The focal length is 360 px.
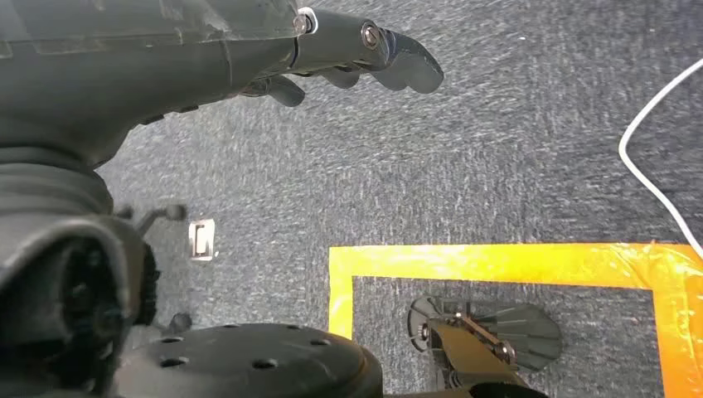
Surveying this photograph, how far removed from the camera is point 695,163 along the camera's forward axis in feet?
1.626

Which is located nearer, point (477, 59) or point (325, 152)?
point (477, 59)

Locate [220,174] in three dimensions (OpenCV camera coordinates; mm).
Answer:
(-414, -84, 1136)

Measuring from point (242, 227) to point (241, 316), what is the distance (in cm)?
25.4

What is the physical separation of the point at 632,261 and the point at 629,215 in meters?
0.067

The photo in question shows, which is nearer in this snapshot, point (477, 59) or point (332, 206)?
point (477, 59)

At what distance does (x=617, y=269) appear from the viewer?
533 mm

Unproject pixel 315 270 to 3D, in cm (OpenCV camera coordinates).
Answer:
(-8.6, 17.1, 88.0)

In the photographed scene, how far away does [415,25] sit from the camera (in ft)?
2.535

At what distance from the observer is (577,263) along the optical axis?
0.564 meters

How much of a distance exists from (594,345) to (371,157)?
527 mm

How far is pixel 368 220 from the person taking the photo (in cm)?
80.3

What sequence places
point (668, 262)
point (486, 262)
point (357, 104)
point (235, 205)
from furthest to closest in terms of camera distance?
point (235, 205) > point (357, 104) > point (486, 262) > point (668, 262)

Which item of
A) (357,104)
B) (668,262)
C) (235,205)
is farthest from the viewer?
(235,205)

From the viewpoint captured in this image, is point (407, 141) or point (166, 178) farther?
point (166, 178)

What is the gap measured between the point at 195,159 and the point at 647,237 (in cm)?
121.5

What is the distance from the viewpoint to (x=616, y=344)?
20.68 inches

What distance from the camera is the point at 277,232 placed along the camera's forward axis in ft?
3.173

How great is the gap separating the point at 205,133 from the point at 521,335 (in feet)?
3.539

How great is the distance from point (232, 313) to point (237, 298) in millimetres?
52

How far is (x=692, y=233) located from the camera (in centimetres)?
48.8

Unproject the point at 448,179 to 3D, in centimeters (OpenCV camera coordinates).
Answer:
(19.2, -4.2, 70.2)

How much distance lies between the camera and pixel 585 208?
56.4 centimetres
